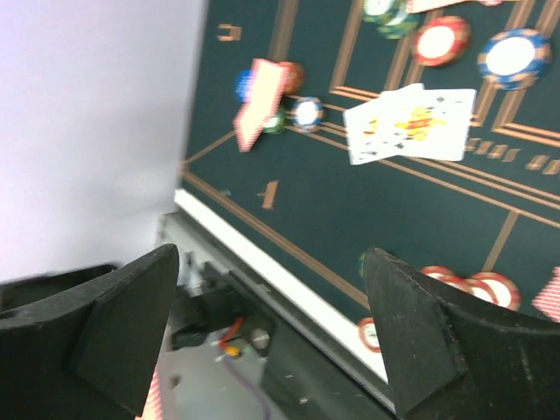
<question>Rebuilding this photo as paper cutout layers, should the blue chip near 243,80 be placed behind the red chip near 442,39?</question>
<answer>yes</answer>
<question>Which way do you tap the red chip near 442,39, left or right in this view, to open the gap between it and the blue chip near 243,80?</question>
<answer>right</answer>
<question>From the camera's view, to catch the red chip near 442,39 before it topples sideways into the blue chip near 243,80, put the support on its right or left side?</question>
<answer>left</answer>
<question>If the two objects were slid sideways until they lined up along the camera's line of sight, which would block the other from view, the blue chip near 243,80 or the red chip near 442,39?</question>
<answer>the red chip</answer>
